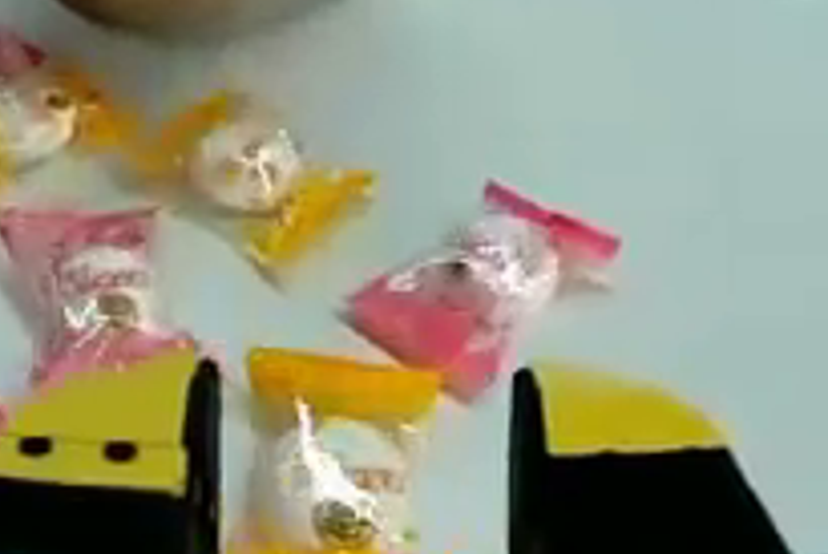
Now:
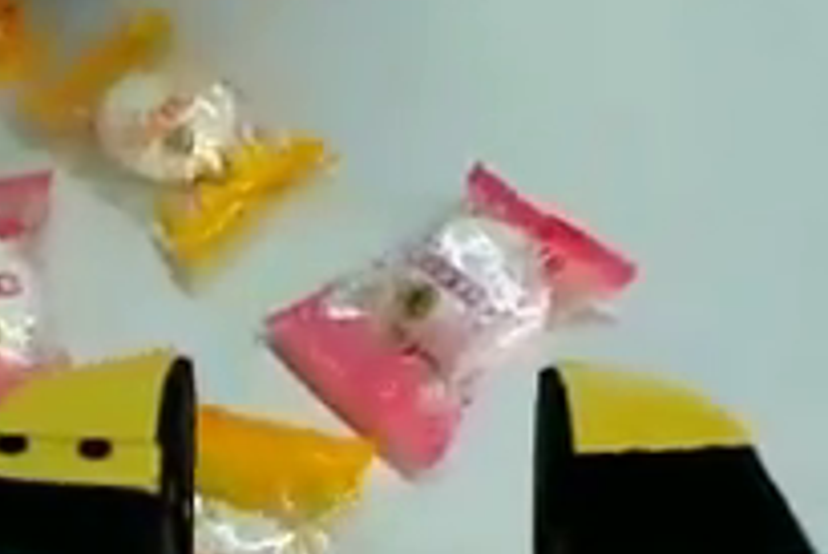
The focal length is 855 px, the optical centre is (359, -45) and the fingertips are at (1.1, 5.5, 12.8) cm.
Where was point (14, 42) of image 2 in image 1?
[107, 114]
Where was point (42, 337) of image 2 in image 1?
[164, 322]
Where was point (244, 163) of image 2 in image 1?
[312, 191]
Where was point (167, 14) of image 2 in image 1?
[228, 91]
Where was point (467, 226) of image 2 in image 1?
[487, 222]
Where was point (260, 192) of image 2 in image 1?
[325, 212]
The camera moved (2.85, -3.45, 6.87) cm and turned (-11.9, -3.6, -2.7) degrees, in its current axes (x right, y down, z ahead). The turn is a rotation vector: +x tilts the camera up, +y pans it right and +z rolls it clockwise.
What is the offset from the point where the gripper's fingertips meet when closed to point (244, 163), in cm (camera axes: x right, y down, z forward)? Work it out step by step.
Match in image 1: (312, 191)
Lens distortion: small
Without the rotation = (312, 191) rotated by (11.9, 3.6, 2.7) degrees = (360, 6)
Shift in y = 6 - 163 = -157 px
Pixels from centre = 6 - (-45) = 51 px
Depth = (focal length * move down - pixels from centre * move ahead) / shift = (855 * (-3.45) - 51 * 6.87) / (-157) = (-2949.75 - 350.37) / (-157) = -3300.12 / (-157) = 21.0 cm
Right of the camera ~ -2.9 cm
Down from the camera ~ 5.3 cm
From the fingertips = (right, down, depth) - fingertips = (-2.9, 5.3, 21.0) - (1.1, 5.5, 12.8) = (-4.0, -0.2, 8.2) cm
Between the fingers? no
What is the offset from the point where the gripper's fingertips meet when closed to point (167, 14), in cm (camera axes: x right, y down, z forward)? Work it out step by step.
Match in image 1: (228, 91)
Lens distortion: small
Without the rotation = (228, 91) rotated by (11.9, 3.6, 2.7) degrees = (282, -93)
Shift in x = 282 - 167 = 115 px
Pixels from centre = 282 - 359 = -77 px
Depth = (focal length * move right - pixels from centre * move ahead) / shift = (855 * 2.85 - (-77) * 6.87) / 115 = (2436.75 - (-528.99)) / 115 = 2965.74 / 115 = 25.8 cm
Right of the camera = (x - centre x) * depth / focal length = (167 - 359) * 25.8 / 855 = -5.8 cm
Down from the camera = (y - centre y) * depth / focal length = (14 - (-45)) * 25.8 / 855 = 1.8 cm
From the fingertips = (right, down, depth) - fingertips = (-5.8, 1.8, 25.8) - (1.1, 5.5, 12.8) = (-6.9, -3.7, 13.0) cm
Between the fingers? no
